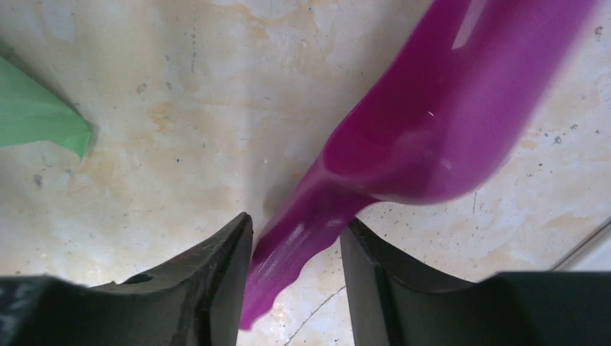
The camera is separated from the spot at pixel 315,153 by 14.7 cm.
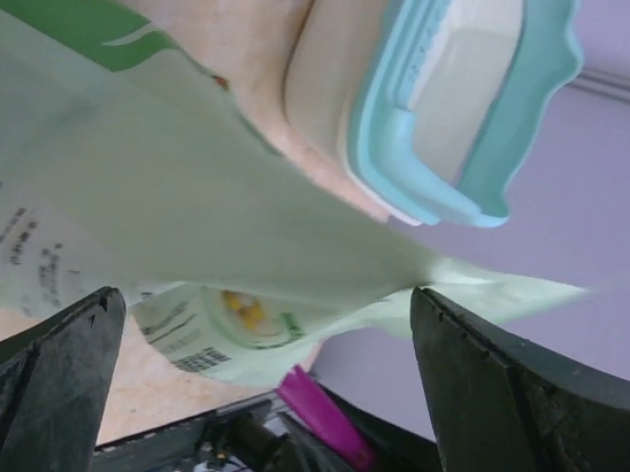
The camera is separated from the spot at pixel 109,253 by 15.4 cm.
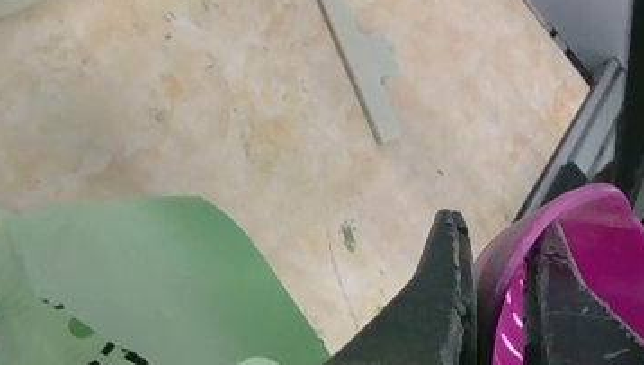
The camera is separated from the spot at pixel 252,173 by 57.6 cm.
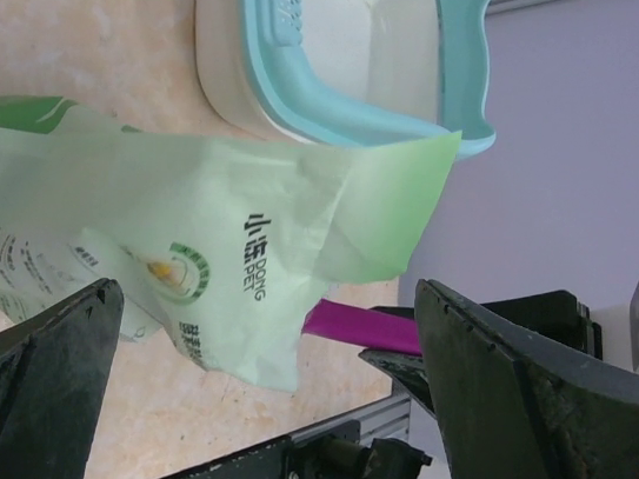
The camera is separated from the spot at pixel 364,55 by 80.2 cm.
